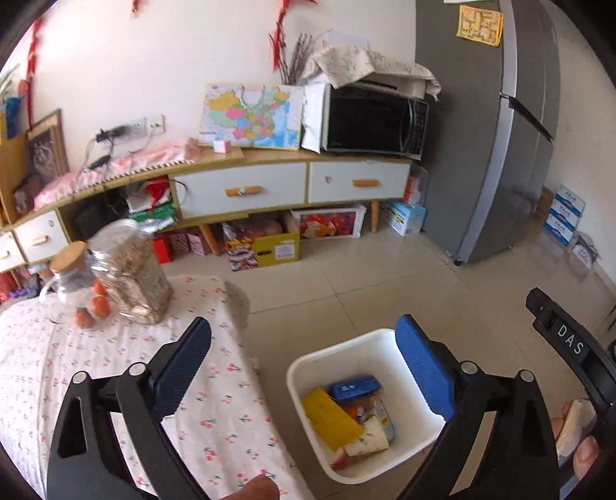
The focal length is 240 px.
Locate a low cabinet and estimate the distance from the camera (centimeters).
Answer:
(270, 185), 82.1 centimeters

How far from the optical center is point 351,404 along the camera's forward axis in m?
0.439

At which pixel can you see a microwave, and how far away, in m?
[374,119], 0.733 m

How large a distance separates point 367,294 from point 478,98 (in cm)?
95.6

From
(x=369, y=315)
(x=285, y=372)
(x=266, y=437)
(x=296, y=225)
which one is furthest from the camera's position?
(x=296, y=225)

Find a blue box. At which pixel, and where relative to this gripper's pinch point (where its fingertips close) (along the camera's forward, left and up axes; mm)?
(354, 387), offset (314, -111, -250)

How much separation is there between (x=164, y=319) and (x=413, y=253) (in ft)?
3.424

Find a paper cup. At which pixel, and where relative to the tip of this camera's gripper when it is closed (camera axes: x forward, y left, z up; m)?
(368, 440), offset (0.211, -0.126, -0.326)

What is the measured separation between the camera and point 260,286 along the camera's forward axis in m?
0.839

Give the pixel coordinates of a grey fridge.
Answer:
(493, 135)

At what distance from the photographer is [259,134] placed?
33.62 inches

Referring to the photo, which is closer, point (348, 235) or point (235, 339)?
point (235, 339)

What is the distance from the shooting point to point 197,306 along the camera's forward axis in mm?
359

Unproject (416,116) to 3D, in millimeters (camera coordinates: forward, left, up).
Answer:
(738, -445, 541)

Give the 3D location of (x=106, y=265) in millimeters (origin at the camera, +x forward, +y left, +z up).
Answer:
(248, 277, -16)

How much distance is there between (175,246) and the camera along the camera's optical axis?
3.121 feet

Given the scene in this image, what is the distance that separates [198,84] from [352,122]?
2.134 feet

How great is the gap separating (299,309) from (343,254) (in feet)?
1.183

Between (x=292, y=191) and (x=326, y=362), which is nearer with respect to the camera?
(x=326, y=362)

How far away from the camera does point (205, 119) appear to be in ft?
2.627

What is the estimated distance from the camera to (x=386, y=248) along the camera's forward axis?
3.496 feet

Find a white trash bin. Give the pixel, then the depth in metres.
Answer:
(308, 369), 0.361 metres

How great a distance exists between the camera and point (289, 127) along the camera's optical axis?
33.83 inches
